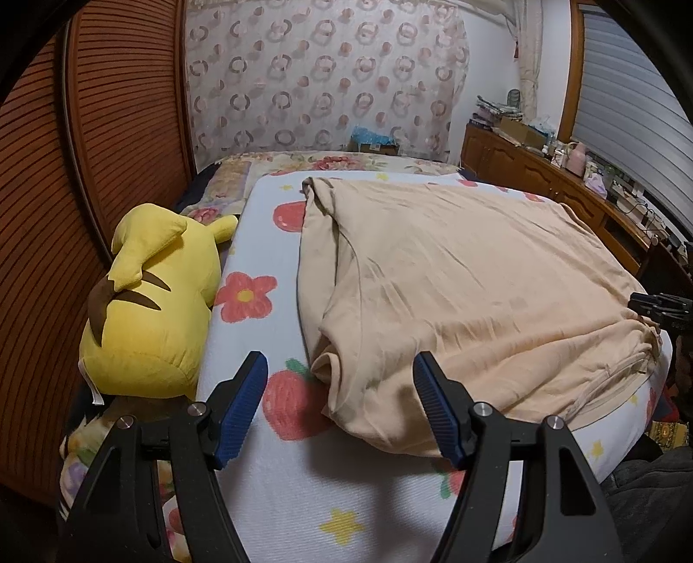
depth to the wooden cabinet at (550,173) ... 44.1 inches
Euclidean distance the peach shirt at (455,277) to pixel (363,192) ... 6.7 inches
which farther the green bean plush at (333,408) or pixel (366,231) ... Not in frame
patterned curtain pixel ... (325,74)
